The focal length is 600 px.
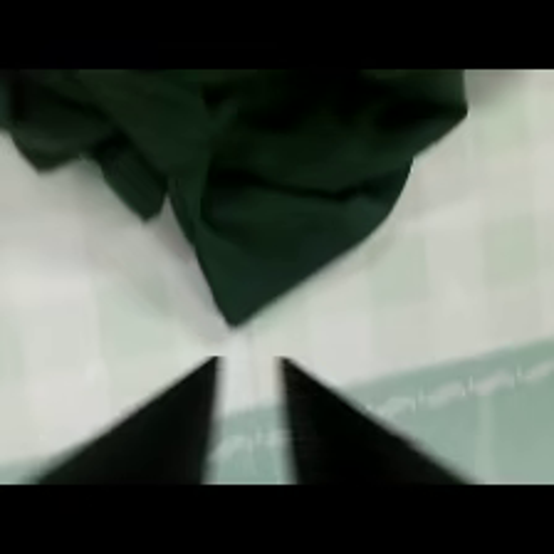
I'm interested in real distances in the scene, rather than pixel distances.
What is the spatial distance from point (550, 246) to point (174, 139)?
253 millimetres

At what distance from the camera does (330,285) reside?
34.4 centimetres

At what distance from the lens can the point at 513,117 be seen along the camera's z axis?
36.5 cm

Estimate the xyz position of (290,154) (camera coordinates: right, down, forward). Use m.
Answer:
(0.017, -0.070, 0.314)

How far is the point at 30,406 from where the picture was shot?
0.307 metres

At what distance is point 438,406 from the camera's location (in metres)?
0.367

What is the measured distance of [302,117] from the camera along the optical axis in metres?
0.316

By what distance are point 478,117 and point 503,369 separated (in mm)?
158

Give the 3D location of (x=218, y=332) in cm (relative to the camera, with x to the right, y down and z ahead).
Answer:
(-2.2, 2.6, 33.0)

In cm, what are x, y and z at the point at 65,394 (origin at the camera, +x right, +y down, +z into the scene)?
(-10.1, 5.7, 31.1)

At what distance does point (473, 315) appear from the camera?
14.54 inches

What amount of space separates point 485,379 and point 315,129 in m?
0.190

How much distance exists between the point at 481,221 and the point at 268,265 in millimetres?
143

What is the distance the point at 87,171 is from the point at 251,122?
8.8 cm

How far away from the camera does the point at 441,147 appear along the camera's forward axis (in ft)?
1.166

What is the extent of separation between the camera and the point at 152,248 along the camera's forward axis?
31.8 centimetres

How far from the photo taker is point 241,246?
313 millimetres

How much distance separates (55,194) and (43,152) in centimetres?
2.2
